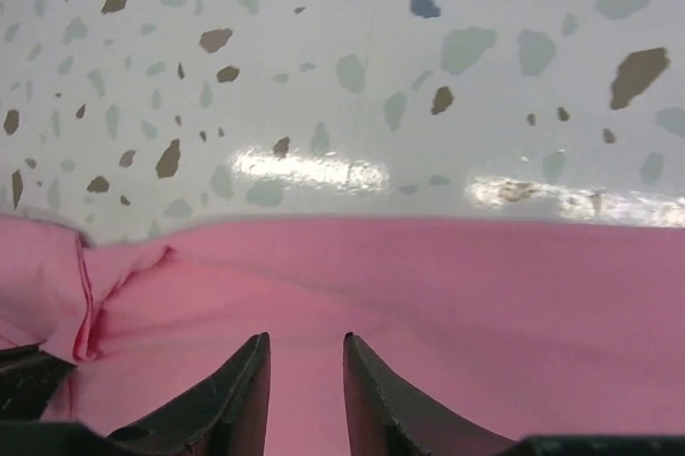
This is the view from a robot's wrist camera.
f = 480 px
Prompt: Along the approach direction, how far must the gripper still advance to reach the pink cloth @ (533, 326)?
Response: Around 39 mm

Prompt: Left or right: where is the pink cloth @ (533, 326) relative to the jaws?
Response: Right

